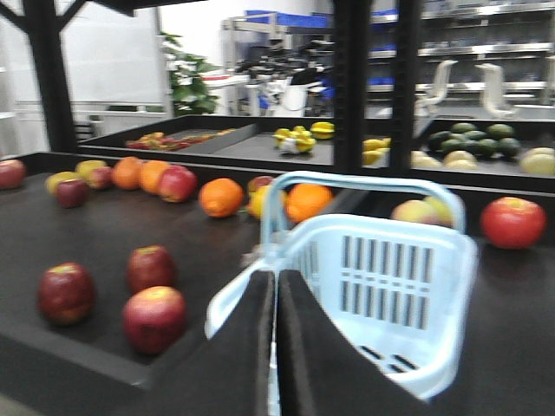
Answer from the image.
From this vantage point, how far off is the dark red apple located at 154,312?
Roughly 52.8 cm.
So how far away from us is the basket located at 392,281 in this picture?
That's 53.4 cm.
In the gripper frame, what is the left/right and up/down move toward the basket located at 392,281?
Move 14.9 cm right and 22.1 cm down.
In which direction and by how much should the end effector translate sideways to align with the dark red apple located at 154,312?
Estimate: 14.3 cm left.
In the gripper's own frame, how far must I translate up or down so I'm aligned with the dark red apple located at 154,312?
Move the gripper 25.3 cm down.
